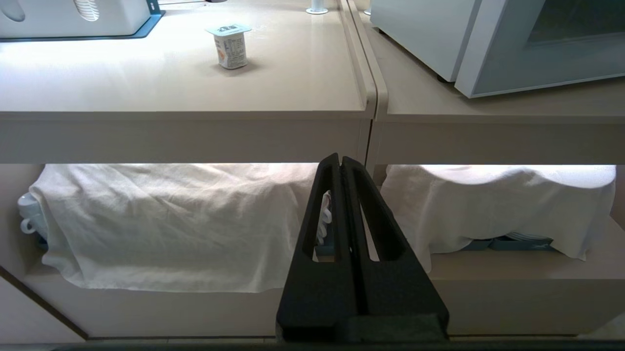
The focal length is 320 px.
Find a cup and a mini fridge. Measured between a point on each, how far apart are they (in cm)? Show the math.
Cup: at (230, 46), depth ~ 52.5 cm
Mini fridge: at (420, 34), depth ~ 54.3 cm
Gap in the image plane ~ 32.2 cm
Depth gap = 54.3 - 52.5 = 1.8 cm
Distance = sqrt(gap in the image plane**2 + depth gap**2) = sqrt(32.2**2 + 1.8**2) = 32.3 cm
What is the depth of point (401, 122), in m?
0.467
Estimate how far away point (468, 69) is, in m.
0.450
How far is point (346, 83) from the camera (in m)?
0.513
